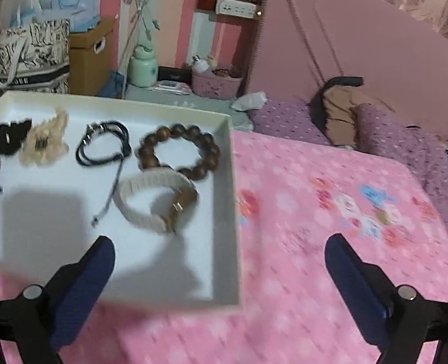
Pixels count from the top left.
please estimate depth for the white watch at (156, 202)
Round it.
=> About 10 in
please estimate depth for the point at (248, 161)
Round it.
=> About 13 in
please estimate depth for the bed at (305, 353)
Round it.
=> About 7 in
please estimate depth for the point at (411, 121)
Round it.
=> About 43 in
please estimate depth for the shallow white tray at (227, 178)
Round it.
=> About 11 in
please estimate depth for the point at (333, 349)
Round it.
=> About 7 in
